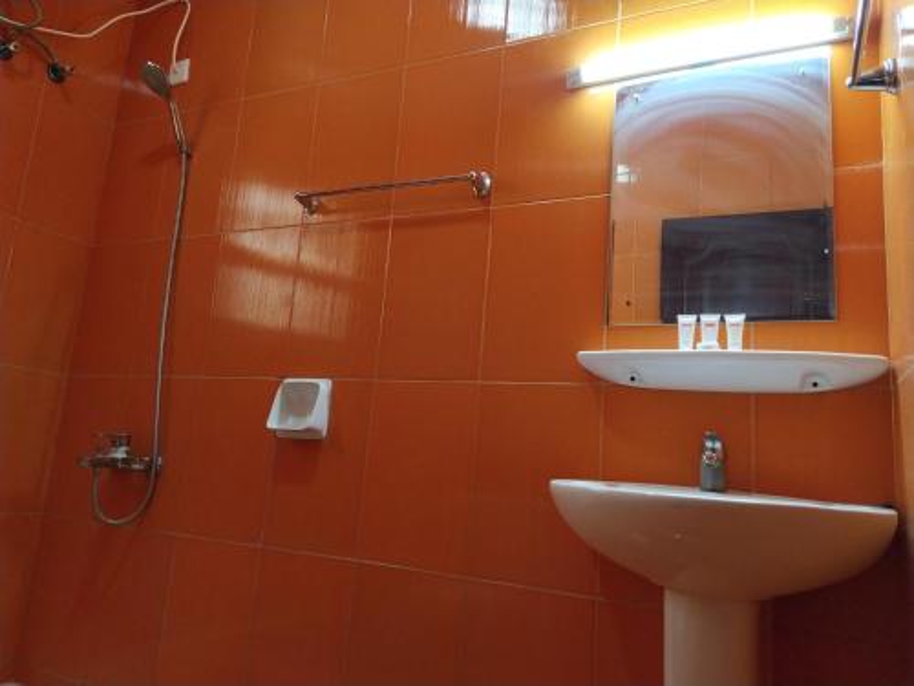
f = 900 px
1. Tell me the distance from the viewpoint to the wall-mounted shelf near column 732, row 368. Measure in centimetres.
163.4 cm.
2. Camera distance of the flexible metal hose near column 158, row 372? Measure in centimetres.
222.5 cm.
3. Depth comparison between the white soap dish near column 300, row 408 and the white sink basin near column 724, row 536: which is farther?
The white soap dish.
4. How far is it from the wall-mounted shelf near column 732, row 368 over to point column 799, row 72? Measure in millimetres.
630 mm.
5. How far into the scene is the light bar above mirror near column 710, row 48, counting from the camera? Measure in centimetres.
185.9 cm.
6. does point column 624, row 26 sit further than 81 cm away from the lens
Yes.
